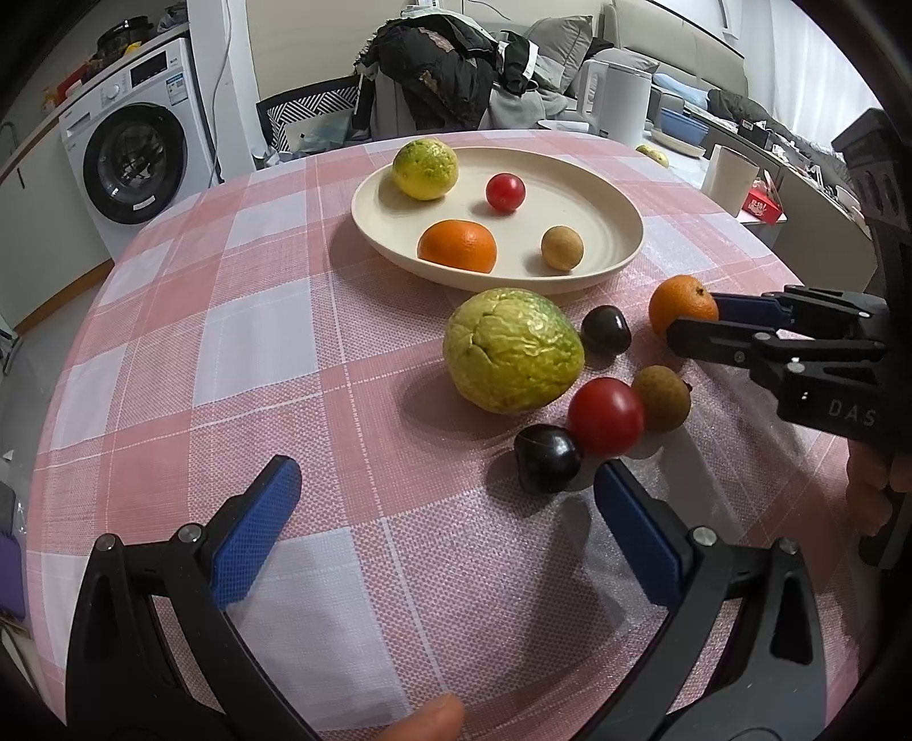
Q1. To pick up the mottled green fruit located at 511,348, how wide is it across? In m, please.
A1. 0.046 metres

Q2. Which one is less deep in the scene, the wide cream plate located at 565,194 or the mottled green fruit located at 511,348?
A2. The mottled green fruit

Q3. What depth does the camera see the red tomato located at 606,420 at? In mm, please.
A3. 113 millimetres

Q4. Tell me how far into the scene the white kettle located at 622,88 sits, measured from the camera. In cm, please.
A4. 55.3 centimetres

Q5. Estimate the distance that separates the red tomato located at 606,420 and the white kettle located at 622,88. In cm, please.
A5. 84.9 centimetres

